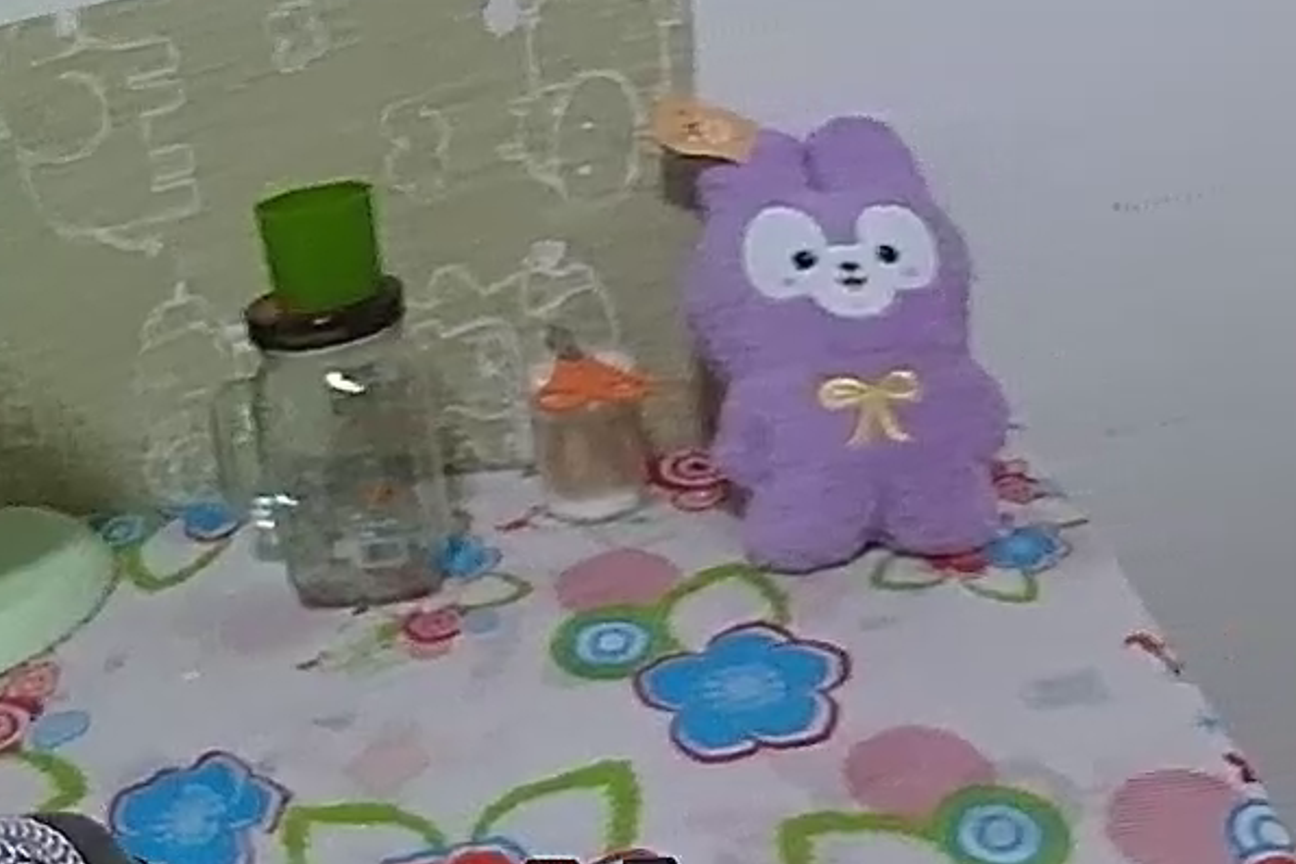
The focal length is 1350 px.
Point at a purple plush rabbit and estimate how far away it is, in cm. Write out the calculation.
Pixel: (833, 273)
Opposite edges: (718, 371), (968, 320)
Size in pixels = √((968 − 718)² + (371 − 320)²) = 255 px
Physical size ≈ 11.8 cm
Depth = focal length × physical size / size in pixels = 1350 × 11.8 / 255 = 62.5 cm
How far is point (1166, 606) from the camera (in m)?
0.78
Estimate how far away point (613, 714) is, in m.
0.51
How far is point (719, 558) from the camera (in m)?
0.61
